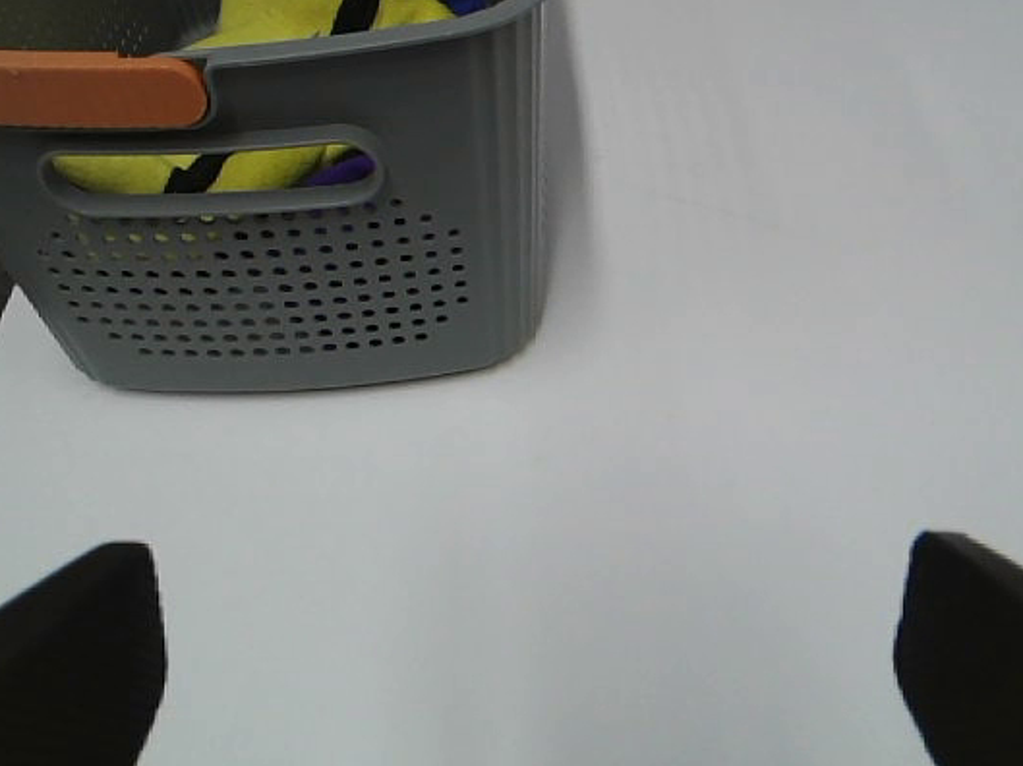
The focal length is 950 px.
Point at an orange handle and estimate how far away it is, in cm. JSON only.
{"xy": [49, 89], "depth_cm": 27.8}
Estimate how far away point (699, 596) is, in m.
0.349
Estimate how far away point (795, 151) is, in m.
0.499
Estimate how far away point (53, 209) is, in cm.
32.4
